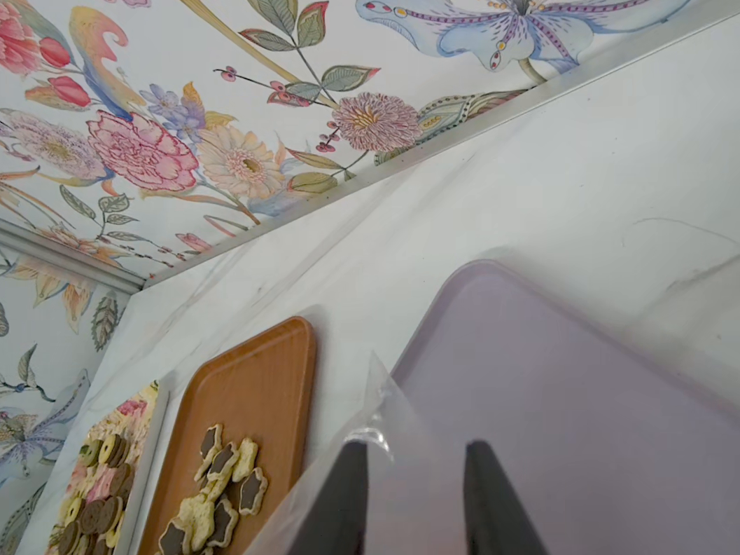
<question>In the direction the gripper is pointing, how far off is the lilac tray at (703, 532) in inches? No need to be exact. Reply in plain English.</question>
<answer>Something like 2 in.</answer>
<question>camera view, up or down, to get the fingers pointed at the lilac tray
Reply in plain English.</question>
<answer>Shift down.</answer>
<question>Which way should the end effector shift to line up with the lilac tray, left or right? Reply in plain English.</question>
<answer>Should be right.</answer>
